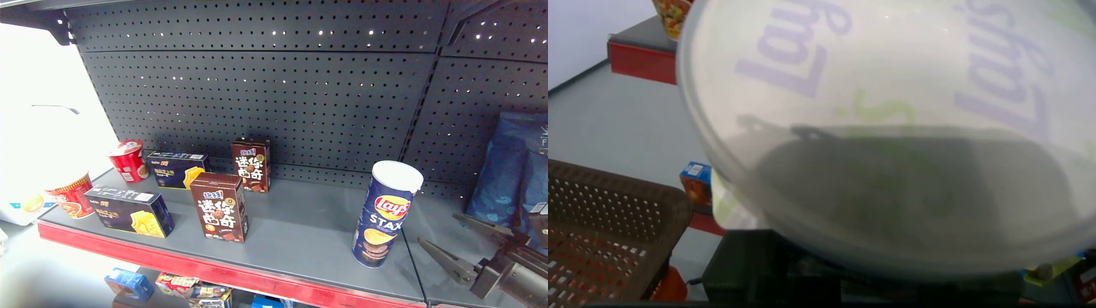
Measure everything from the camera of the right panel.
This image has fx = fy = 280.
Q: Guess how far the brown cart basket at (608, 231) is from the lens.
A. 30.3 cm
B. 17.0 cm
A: A. 30.3 cm
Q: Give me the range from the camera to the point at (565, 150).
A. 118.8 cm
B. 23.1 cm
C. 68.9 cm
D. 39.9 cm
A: A. 118.8 cm
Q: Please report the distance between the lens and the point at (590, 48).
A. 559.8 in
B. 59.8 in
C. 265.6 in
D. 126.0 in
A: B. 59.8 in
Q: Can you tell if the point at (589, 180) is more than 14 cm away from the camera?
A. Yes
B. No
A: A. Yes
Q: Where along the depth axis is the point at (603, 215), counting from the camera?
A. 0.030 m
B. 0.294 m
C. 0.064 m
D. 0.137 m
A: B. 0.294 m
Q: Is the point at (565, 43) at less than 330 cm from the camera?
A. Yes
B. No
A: A. Yes
